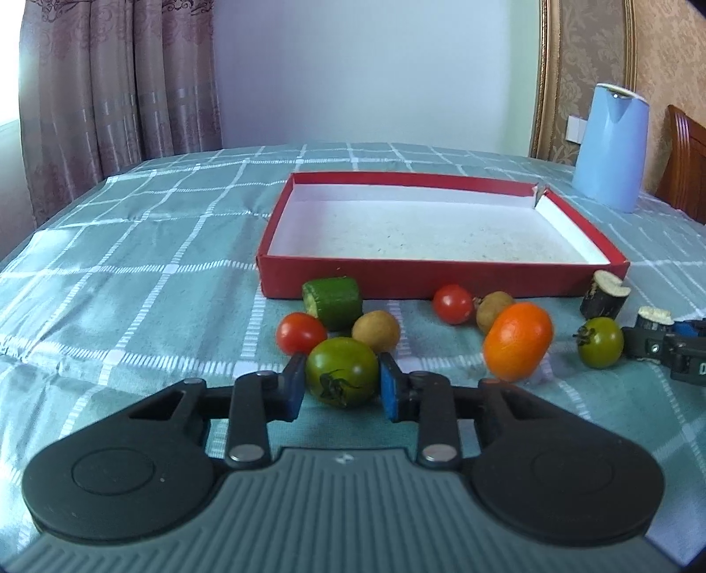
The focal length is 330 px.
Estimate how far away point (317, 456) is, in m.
0.060
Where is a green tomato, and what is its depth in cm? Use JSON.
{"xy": [342, 371], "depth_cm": 13.3}
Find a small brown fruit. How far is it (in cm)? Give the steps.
Position in the image: (375, 331)
Endpoints: (359, 318), (398, 342)
Span in the image = √((398 - 359)² + (342 - 318)²) = 46 px
Actual span ≈ 2.5 cm
Depth = focal length × actual span / span in the image = 330 × 2.5 / 46 = 17.9 cm
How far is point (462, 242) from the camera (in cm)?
29.1
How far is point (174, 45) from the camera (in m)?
0.843
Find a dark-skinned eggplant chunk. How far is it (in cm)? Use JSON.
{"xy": [603, 300], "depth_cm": 18.6}
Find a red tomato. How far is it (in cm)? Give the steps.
Position in the image: (301, 332)
Endpoints: (280, 349), (316, 318)
Span in the image = √((316 - 280)² + (349 - 318)²) = 48 px
Actual span ≈ 2.5 cm
Depth = focal length × actual span / span in the image = 330 × 2.5 / 48 = 17.2 cm
